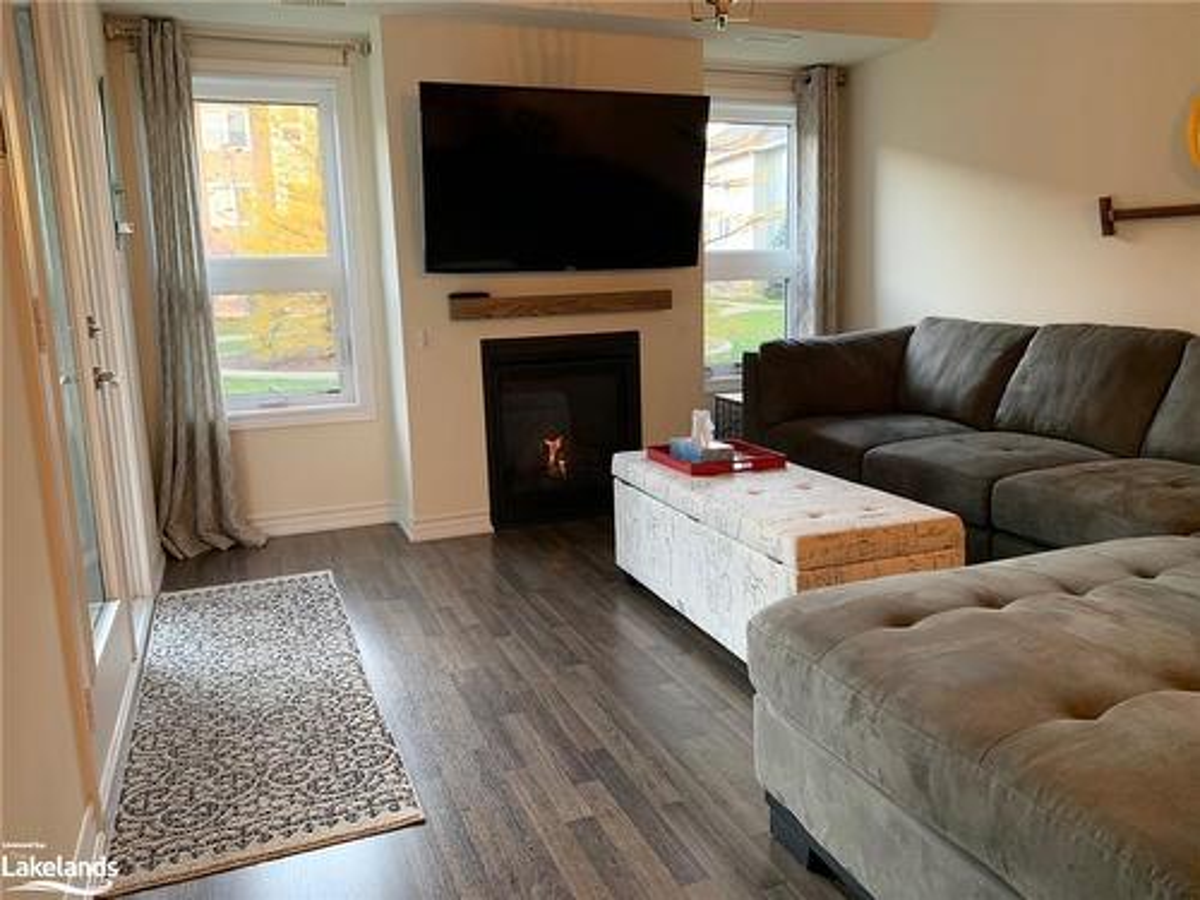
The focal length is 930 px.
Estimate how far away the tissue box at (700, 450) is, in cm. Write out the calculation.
Edges: (669, 448), (733, 453)
Actual size ~ 23.6 cm
Apparent size = sqrt((733 - 669)**2 + (453 - 448)**2) = 64 px
Depth = focal length * actual size / apparent size = 930 * 23.6 / 64 = 342.9 cm
